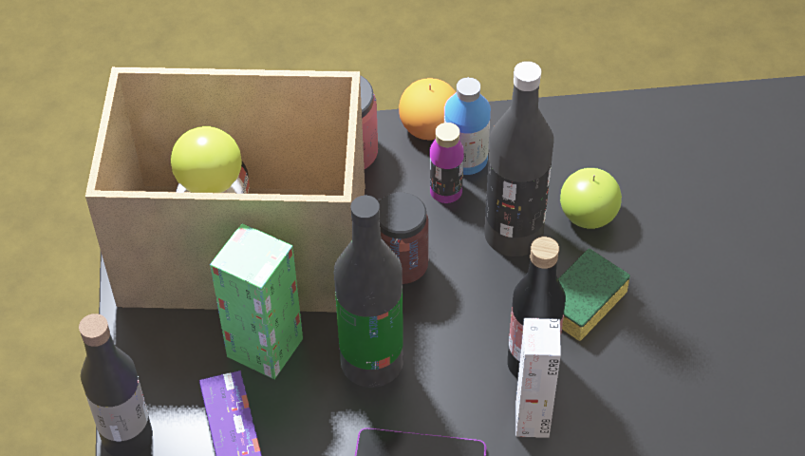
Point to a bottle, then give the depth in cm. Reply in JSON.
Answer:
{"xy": [518, 169], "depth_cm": 177.1}

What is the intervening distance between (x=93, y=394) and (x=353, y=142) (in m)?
0.409

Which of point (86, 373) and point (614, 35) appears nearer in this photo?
point (86, 373)

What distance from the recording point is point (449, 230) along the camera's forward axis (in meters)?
1.935

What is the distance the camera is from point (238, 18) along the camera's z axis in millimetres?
3143

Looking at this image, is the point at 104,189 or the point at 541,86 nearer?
the point at 104,189

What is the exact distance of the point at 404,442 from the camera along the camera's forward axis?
5.700 feet

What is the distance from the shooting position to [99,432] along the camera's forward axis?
1.714 meters

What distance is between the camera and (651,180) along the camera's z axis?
1.982 m

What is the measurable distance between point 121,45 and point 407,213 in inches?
57.41

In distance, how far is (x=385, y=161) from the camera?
2.005 meters

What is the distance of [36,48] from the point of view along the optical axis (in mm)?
3094

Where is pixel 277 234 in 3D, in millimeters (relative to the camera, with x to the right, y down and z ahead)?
(-144, 7, 1735)

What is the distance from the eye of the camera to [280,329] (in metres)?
1.751

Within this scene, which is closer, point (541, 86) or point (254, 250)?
point (254, 250)

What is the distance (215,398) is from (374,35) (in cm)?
150.3

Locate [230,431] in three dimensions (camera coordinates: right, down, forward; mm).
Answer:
(-197, 233, 1712)

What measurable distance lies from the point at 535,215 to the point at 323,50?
1.323 metres
